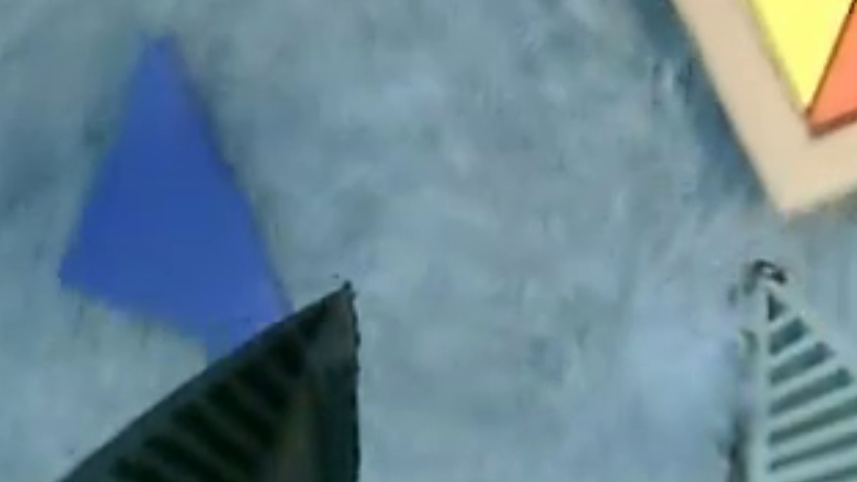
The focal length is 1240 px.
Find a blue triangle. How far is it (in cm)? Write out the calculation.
Location: (166, 241)
Edges: (63, 256), (233, 177)
Size in the image = sqrt((233 - 63)^2 + (256 - 177)^2) = 187 px
True size: about 3.5 cm
Distance from the camera = focal length * true size / size in the image = 1240 * 3.5 / 187 = 23.2 cm
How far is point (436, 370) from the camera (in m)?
0.218
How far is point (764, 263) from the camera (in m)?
0.207
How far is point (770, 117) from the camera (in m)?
0.197
